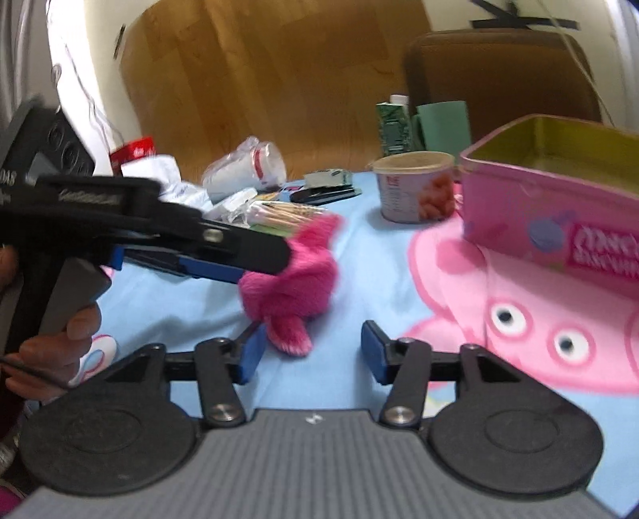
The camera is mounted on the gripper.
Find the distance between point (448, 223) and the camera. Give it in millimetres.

253

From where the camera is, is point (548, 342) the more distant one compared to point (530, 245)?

No

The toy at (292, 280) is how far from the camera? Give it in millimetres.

168

